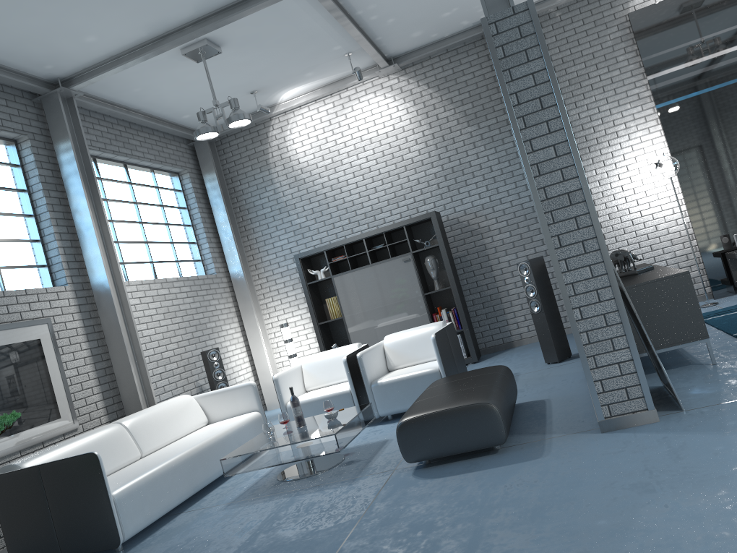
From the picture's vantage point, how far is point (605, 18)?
25.4ft

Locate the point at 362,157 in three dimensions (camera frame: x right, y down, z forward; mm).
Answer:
(-83, -1598, 8642)

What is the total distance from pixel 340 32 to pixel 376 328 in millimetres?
3522

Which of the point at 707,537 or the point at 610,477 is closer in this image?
the point at 707,537

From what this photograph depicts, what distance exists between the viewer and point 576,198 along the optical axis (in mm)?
3654

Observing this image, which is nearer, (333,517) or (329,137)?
(333,517)

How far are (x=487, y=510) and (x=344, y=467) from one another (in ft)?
5.72

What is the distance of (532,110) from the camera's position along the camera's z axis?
3699mm

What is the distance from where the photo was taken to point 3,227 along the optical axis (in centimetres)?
578

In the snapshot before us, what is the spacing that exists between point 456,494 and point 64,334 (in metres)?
4.14

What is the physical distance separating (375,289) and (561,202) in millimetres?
4538

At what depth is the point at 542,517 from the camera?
108 inches

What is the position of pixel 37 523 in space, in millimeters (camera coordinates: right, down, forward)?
(-2115, 1573, 4092)

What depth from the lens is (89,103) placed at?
6735mm

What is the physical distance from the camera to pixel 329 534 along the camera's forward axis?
3272mm

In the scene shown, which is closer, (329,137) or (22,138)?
(22,138)

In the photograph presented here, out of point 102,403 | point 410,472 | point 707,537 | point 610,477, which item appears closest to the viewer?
point 707,537

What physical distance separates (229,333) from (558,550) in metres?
6.76

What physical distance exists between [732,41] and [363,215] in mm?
4789

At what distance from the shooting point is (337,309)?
8269 mm

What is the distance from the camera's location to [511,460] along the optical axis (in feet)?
12.0

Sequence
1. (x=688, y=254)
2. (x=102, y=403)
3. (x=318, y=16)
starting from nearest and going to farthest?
(x=102, y=403), (x=318, y=16), (x=688, y=254)

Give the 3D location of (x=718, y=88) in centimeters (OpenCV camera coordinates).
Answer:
(399, -214, 730)
